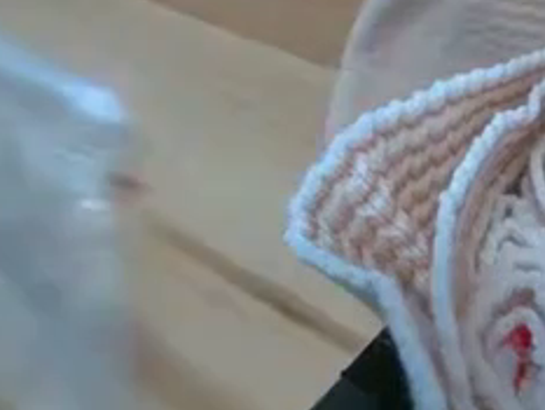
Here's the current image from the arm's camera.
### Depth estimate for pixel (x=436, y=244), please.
approx. 90mm

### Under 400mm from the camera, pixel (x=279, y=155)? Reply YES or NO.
YES

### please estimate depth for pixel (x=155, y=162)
approx. 255mm

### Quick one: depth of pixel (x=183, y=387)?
approx. 310mm

